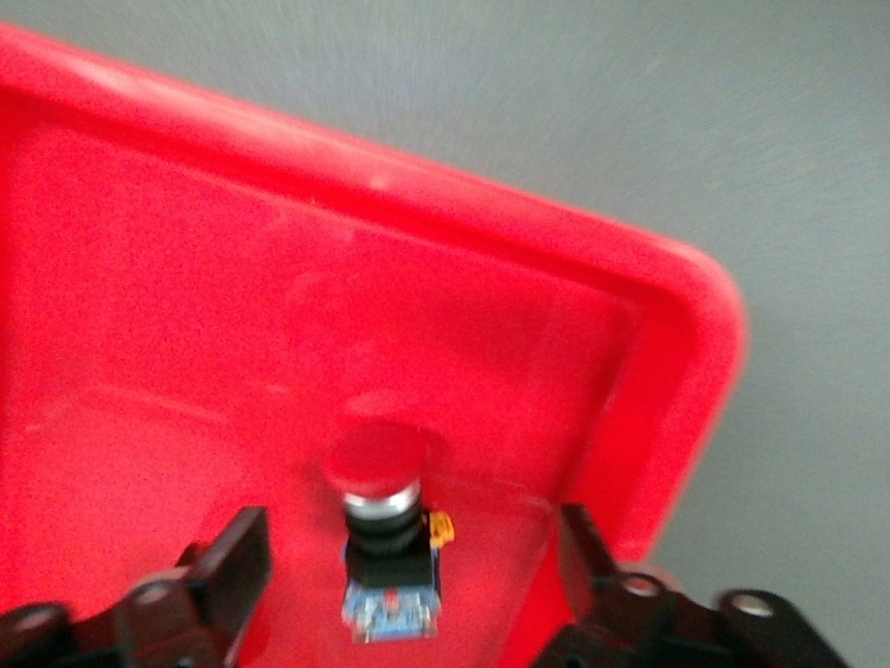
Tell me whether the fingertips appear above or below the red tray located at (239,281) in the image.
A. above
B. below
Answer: B
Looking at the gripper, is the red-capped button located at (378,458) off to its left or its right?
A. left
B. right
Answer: A
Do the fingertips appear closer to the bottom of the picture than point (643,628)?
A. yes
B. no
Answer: B
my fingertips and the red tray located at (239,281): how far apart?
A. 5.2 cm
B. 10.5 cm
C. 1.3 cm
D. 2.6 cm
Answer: B
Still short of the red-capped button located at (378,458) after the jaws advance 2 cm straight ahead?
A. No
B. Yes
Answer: B
